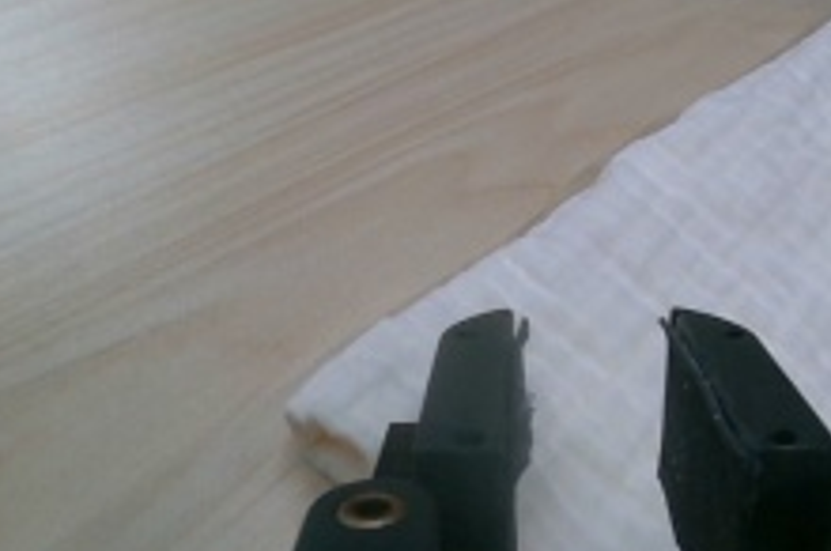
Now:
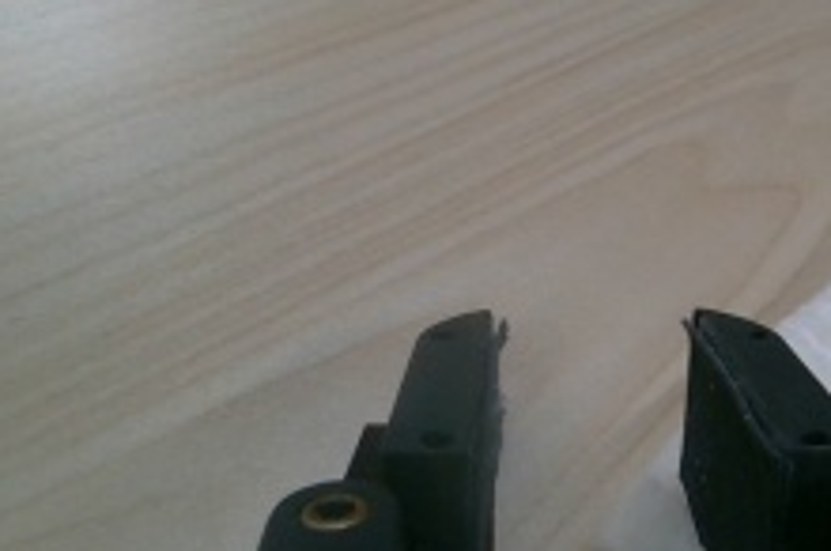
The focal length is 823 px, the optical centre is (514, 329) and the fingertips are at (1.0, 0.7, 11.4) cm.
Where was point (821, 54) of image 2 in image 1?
[597, 70]
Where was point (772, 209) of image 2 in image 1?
[524, 204]
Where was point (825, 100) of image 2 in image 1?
[594, 108]
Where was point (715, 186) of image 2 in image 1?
[474, 189]
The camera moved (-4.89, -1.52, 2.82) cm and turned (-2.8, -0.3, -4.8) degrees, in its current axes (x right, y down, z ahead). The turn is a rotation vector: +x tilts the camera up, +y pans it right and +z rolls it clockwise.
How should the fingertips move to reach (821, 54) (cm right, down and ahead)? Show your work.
In image 1: (597, 70)
Lens distortion: small
With the camera's turn undone = (597, 70) rotated by (2.8, 0.3, 4.8) degrees = (626, 33)
Disparity in x = 626 − 821 = -195 px
Pixels from centre = 626 − 514 = 112 px
Depth = (focal length × move right − pixels from centre × move ahead) / disparity = (823 × (-4.89) − 112 × 2.82) / (-195) = (-4024.47 − 315.84) / (-195) = -4340.31 / (-195) = 22.3 cm
Right of the camera = (x − centre x) × depth / focal length = (821 − 514) × 22.3 / 823 = 8.3 cm
Down from the camera = (y − centre y) × depth / focal length = (54 − 329) × 22.3 / 823 = -7.5 cm
From the fingertips = (right, down, depth) − fingertips = (8.3, -7.5, 22.3) − (1.0, 0.7, 11.4) = (7.3, -8.2, 10.9) cm
Between the fingers? no
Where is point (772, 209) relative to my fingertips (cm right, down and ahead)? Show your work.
In image 1: (524, 204)
Lens distortion: small
With the camera's turn undone = (524, 204) rotated by (2.8, 0.3, 4.8) degrees = (541, 164)
Disparity in x = 541 − 772 = -231 px
Pixels from centre = 541 − 514 = 27 px
Depth = (focal length × move right − pixels from centre × move ahead) / disparity = (823 × (-4.89) − 27 × 2.82) / (-231) = (-4024.47 − 76.14) / (-231) = -4100.61 / (-231) = 17.8 cm
Right of the camera = (x − centre x) × depth / focal length = (772 − 514) × 17.8 / 823 = 5.6 cm
Down from the camera = (y − centre y) × depth / focal length = (209 − 329) × 17.8 / 823 = -2.6 cm
From the fingertips = (right, down, depth) − fingertips = (5.6, -2.6, 17.8) − (1.0, 0.7, 11.4) = (4.6, -3.3, 6.4) cm
Between the fingers? no
